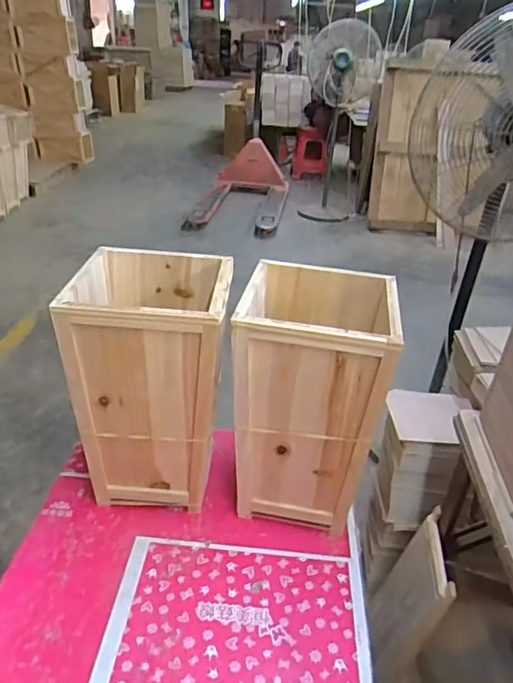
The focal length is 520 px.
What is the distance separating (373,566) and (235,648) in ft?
1.870

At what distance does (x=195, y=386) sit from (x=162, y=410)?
0.081m

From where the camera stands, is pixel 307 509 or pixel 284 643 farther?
pixel 307 509

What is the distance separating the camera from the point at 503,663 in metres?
1.125

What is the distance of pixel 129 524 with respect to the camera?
3.238 feet

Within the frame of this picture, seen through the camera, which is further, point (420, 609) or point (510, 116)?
point (510, 116)

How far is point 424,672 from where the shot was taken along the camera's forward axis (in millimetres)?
1208

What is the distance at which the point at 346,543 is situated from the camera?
3.214ft

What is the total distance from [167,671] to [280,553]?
277 mm

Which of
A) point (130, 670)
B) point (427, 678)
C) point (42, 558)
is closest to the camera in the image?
point (130, 670)

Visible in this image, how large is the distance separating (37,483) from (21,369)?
595 millimetres

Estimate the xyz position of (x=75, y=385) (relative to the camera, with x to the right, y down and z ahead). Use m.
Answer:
(-0.300, 0.073, 0.861)

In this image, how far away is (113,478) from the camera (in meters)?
0.982

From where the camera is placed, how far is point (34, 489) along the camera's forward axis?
156.7cm

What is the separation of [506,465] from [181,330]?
0.526m

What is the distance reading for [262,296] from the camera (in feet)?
3.118

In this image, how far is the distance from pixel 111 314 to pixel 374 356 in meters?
0.401

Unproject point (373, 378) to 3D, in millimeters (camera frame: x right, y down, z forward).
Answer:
(179, 57, 793)

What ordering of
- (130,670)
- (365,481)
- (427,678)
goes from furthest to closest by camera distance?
1. (365,481)
2. (427,678)
3. (130,670)

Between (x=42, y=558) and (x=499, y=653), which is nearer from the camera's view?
(x=42, y=558)

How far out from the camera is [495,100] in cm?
118.7

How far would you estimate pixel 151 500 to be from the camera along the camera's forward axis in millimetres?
1009

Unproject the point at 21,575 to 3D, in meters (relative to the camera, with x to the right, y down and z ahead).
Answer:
(-0.394, 0.394, 0.873)
